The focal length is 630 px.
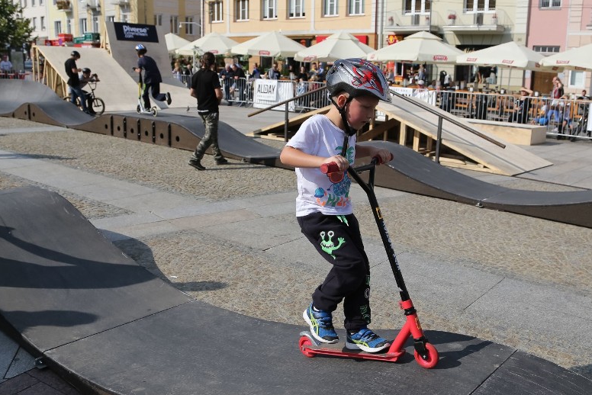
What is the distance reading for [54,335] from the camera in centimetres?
391

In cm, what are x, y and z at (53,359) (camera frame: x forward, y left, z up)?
(363, 142, -95)

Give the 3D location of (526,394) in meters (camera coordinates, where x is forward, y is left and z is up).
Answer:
(3.06, -1.12, -0.96)

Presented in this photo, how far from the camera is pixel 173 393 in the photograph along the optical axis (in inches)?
126

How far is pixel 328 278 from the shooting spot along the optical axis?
11.4 ft

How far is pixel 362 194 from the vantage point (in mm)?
9549

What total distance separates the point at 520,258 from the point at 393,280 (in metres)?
1.66

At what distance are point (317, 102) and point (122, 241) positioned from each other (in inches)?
597

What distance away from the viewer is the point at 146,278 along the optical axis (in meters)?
4.87

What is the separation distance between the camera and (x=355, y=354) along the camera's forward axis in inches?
137

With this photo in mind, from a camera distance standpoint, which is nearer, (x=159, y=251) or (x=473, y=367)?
(x=473, y=367)

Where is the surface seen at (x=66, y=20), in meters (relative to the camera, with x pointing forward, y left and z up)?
(69.53, 25.52, 19.74)

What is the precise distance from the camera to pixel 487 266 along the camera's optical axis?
627 cm

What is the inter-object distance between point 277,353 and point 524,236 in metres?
4.77

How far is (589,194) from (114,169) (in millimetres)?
7530

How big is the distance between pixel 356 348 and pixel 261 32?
47848mm

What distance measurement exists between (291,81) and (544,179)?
43.0 ft

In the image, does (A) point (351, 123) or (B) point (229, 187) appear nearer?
(A) point (351, 123)

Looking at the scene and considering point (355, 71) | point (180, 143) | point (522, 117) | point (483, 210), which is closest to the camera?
point (355, 71)

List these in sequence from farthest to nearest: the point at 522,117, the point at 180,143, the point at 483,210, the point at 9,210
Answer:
the point at 522,117 → the point at 180,143 → the point at 483,210 → the point at 9,210

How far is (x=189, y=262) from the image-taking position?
6.08 metres

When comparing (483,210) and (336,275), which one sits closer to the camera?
(336,275)

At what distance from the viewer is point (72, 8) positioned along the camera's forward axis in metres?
68.2
